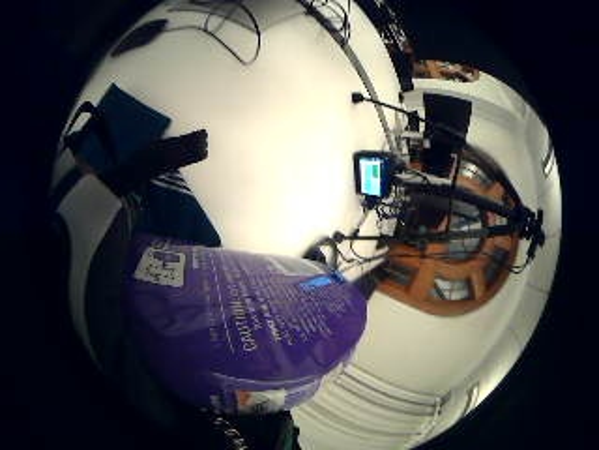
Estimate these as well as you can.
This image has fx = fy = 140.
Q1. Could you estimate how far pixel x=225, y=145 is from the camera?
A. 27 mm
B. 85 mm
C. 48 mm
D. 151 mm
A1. D. 151 mm

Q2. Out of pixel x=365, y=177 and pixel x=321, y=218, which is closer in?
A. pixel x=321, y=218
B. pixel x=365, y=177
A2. A. pixel x=321, y=218

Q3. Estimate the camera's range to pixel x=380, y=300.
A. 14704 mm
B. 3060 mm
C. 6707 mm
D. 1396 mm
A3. D. 1396 mm

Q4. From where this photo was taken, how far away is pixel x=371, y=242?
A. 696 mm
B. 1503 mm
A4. A. 696 mm

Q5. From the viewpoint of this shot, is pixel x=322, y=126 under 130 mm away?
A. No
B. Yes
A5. A. No

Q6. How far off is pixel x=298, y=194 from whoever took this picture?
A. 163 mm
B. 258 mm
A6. B. 258 mm

